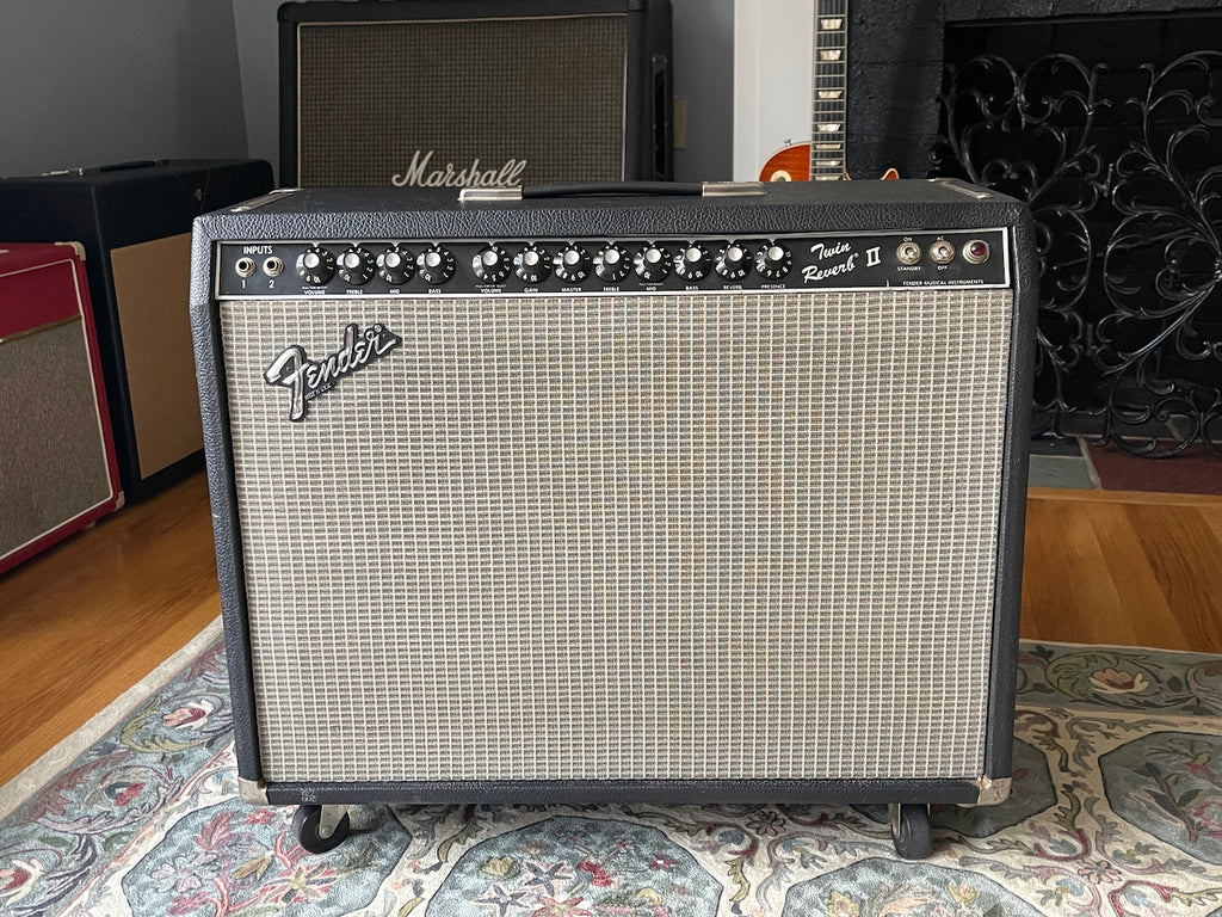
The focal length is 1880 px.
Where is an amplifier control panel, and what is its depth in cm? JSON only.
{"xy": [608, 265], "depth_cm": 151.4}
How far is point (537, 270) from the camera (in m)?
1.516
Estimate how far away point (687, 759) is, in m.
1.638
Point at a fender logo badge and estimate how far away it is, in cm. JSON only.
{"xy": [327, 367], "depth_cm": 153.3}
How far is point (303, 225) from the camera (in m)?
1.522
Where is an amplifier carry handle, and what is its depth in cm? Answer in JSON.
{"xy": [617, 191], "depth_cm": 158.4}
